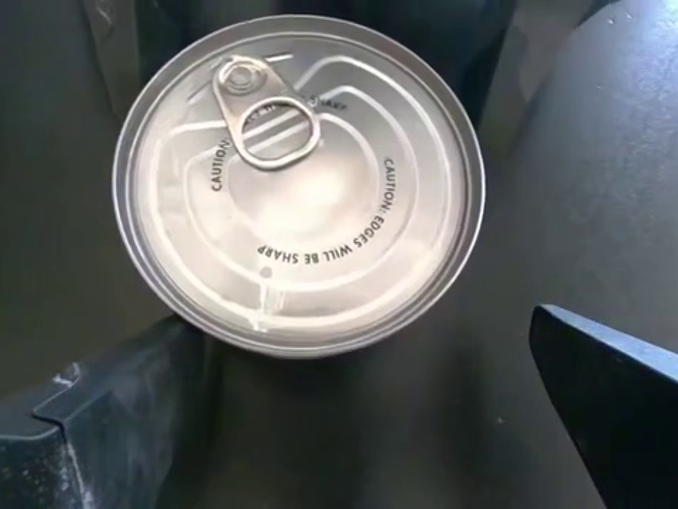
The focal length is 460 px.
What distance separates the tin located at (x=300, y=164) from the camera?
It's 102 millimeters away.

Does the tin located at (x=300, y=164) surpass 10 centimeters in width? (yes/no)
No

